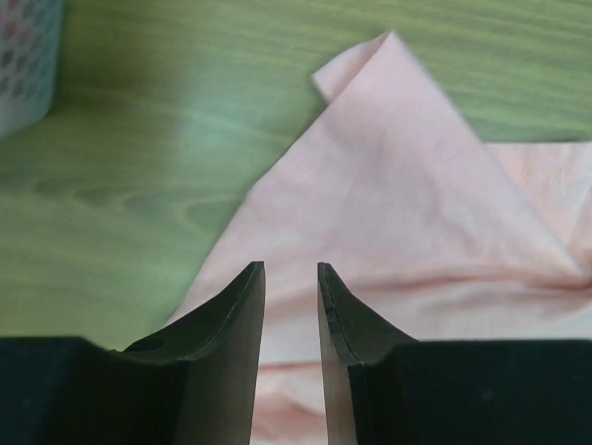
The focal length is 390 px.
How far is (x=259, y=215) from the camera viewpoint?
0.226 m

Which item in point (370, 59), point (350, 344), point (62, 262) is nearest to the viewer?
point (350, 344)

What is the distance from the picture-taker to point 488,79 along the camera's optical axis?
0.211 metres

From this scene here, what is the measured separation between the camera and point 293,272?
233mm

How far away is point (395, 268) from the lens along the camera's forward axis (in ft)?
0.760

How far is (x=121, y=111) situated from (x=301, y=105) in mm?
99

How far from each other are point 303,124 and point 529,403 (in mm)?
199

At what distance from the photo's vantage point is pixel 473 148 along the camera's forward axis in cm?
21.7

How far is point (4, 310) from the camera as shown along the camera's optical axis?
238mm

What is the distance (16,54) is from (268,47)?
0.113 m

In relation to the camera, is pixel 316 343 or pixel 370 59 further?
pixel 316 343

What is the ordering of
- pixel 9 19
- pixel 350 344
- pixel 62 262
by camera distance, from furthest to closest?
pixel 62 262 → pixel 9 19 → pixel 350 344

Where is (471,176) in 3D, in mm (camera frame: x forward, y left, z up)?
(221, -101, 27)

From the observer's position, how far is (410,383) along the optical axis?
0.032m

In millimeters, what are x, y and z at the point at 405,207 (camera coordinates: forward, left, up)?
(224, -63, 9)

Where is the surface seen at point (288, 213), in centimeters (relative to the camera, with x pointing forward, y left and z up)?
(22.6, 0.4, 0.5)

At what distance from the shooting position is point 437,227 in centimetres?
22.7

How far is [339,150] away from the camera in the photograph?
21.9cm

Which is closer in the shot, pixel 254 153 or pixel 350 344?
pixel 350 344

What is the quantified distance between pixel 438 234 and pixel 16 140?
24.5 centimetres

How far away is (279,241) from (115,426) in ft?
0.616

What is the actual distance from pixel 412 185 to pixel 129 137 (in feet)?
0.529

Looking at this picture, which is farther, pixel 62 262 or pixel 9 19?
pixel 62 262
